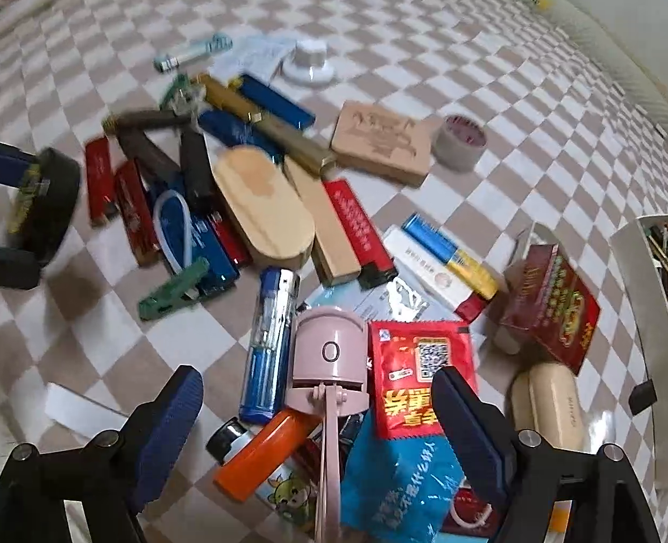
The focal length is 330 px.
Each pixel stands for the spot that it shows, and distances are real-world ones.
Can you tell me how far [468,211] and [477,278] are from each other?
6.2cm

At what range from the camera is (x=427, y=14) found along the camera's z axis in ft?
1.256

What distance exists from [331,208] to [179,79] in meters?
0.191

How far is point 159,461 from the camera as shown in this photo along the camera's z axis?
0.068 metres

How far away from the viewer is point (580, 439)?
0.144 meters

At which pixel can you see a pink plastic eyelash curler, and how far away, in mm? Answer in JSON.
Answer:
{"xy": [328, 358], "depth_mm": 150}

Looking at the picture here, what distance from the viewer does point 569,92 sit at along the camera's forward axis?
14.98 inches

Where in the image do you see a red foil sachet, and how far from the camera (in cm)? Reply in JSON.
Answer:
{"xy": [418, 374], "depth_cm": 16.7}

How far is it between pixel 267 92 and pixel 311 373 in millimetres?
222

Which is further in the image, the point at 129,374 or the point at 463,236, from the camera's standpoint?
the point at 463,236

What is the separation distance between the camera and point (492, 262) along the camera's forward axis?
22.7 centimetres

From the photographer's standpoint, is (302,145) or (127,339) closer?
(127,339)

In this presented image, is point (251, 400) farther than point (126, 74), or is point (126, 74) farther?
point (126, 74)

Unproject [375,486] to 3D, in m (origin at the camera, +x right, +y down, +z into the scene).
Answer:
(0.021, 0.104, 0.136)

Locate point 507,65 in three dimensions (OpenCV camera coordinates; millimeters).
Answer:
(252, -296, 361)

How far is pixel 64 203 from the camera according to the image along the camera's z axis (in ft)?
0.293

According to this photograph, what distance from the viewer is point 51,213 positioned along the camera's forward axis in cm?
8.5

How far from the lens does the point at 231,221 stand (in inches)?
7.71

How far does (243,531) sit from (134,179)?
0.224m
